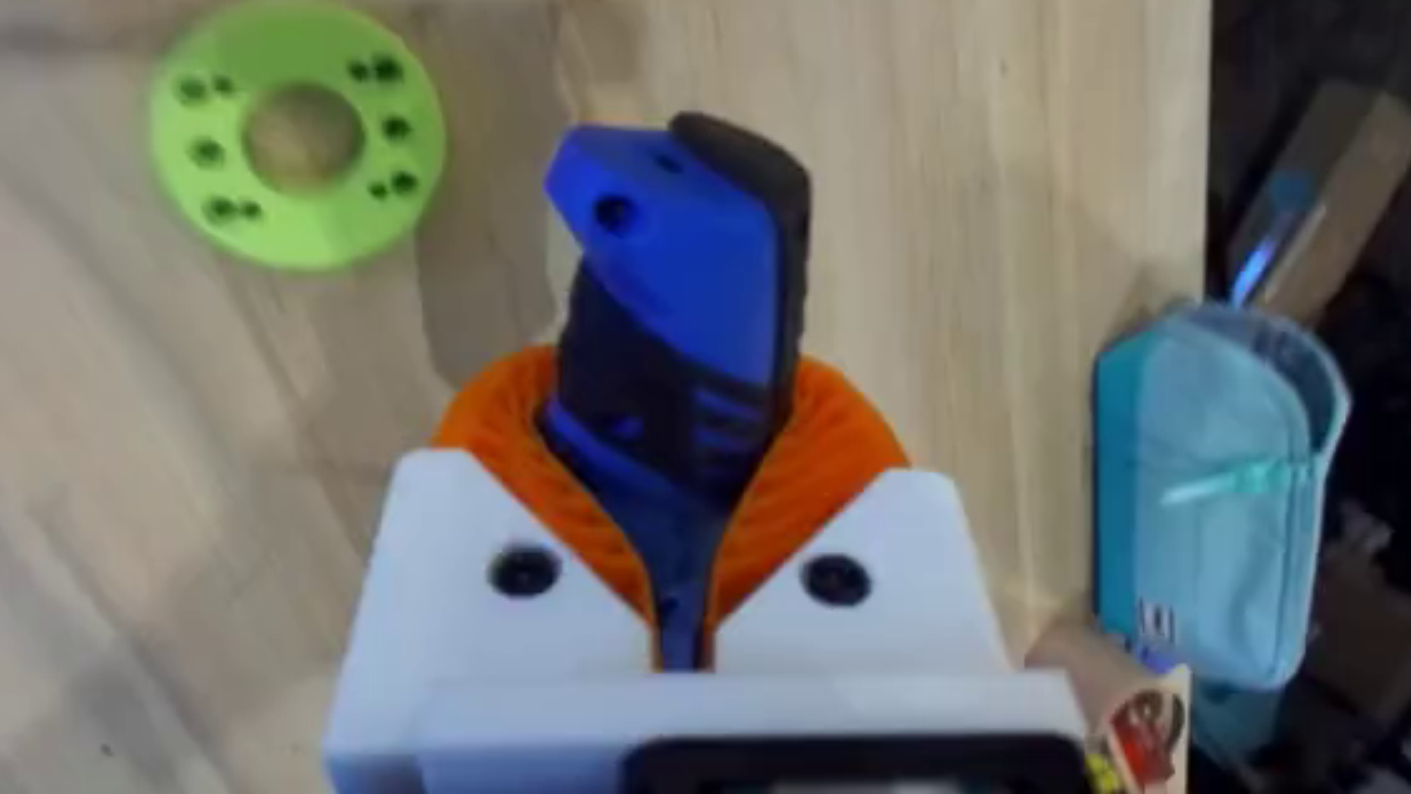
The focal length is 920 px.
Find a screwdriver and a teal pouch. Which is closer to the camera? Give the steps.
Screwdriver: at (681, 355), depth ≈ 16.2 cm
Teal pouch: at (1218, 493), depth ≈ 45.1 cm
Depths: 16.2 < 45.1
Closer to the camera: screwdriver
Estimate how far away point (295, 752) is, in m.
0.391
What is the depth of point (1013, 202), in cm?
42.8
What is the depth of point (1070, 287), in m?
0.460
